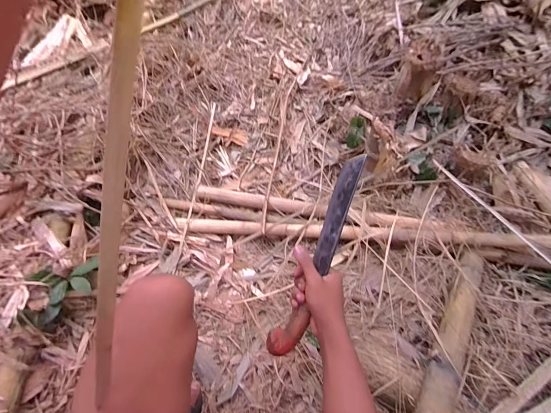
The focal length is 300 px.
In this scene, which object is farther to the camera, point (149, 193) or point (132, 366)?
point (149, 193)

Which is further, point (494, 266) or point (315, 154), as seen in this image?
point (315, 154)

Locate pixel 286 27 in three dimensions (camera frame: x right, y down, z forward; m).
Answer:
(0.070, -1.177, 1.977)

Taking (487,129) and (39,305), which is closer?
(39,305)

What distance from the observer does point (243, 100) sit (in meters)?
1.482

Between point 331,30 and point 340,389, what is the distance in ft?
6.357

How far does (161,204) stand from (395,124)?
0.955 meters

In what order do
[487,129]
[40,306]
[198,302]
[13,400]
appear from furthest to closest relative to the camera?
1. [487,129]
2. [198,302]
3. [40,306]
4. [13,400]

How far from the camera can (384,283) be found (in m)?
0.827

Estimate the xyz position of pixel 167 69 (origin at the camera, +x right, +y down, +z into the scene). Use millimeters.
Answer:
(-537, -681, 1493)

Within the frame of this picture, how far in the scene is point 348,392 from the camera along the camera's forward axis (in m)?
0.375

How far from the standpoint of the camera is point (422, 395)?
0.595 m

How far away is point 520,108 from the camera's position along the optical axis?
1.141 meters

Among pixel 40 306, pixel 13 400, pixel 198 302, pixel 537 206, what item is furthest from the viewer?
pixel 537 206

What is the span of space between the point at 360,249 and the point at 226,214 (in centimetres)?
46.2

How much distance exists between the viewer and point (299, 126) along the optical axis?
1.375 metres

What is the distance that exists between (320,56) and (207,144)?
0.909 metres

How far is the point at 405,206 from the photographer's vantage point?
105.5cm

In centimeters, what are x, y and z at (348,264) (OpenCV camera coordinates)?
(21.4, 17.0, 88.6)

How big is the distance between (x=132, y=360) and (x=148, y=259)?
526 millimetres

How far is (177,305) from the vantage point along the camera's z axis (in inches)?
19.22

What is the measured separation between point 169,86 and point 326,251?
4.366 ft

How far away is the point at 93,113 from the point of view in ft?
3.333
